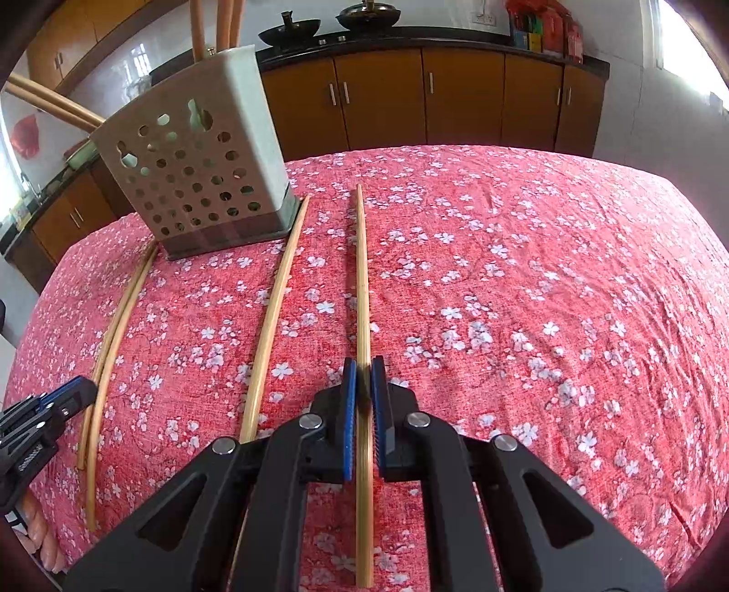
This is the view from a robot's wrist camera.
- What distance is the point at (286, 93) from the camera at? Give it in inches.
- 38 in.
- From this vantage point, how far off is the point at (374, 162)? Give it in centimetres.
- 27 cm.
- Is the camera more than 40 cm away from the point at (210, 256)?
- No.
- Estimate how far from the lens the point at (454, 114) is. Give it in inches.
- 43 in.
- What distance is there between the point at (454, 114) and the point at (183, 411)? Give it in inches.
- 57 in.
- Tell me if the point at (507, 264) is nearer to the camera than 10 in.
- Yes.
